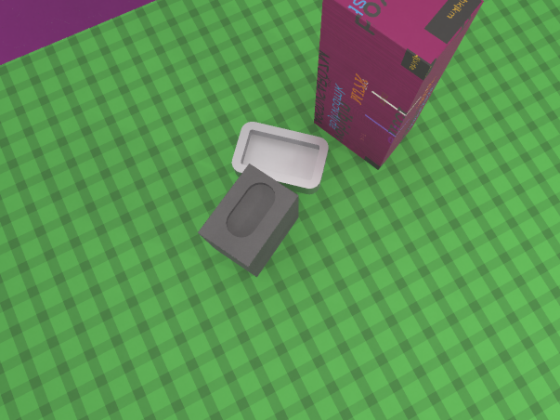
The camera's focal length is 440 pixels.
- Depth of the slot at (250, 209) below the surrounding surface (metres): 0.005 meters
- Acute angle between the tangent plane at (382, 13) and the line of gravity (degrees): 90 deg
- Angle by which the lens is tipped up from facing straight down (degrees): 15 deg
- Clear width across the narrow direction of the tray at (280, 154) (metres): 0.036 meters
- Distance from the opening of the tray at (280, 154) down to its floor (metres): 0.011 meters
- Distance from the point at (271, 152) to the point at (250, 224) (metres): 0.106 meters
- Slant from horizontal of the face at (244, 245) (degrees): 0 deg
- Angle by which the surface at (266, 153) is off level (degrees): 0 deg
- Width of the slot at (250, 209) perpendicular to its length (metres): 0.024 meters
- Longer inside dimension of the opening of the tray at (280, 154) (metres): 0.069 meters
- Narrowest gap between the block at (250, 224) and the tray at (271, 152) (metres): 0.008 meters
